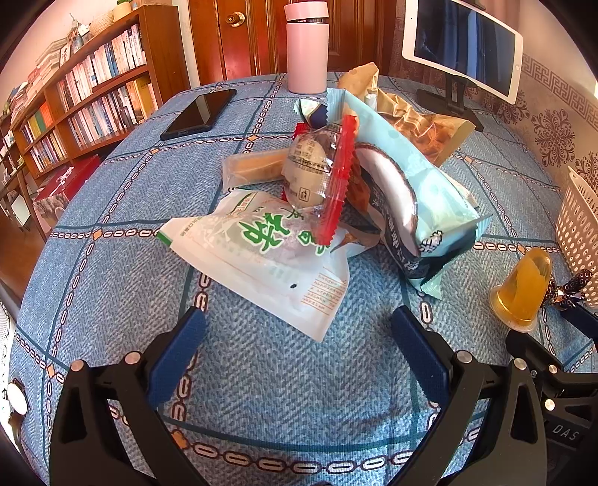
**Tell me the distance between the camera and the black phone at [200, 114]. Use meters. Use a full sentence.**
The distance between the camera and the black phone at [200, 114] comes out to 0.263 m.

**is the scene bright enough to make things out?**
yes, the scene is well lit and easy to see.

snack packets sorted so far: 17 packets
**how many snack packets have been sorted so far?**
17 packets have been sorted so far.

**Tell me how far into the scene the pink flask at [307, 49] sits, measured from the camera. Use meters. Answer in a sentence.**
In camera coordinates, the pink flask at [307, 49] has a depth of 0.245 m.

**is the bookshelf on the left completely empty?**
no, it's full of books

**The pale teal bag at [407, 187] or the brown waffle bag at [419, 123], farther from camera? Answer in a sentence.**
Given the pale teal bag at [407, 187] and the brown waffle bag at [419, 123], the farther one from the lens is the brown waffle bag.

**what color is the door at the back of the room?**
the door is a reddish brown.

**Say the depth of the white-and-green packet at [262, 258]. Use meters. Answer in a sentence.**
The estimated depth of the white-and-green packet at [262, 258] from the camera is 0.108 m.

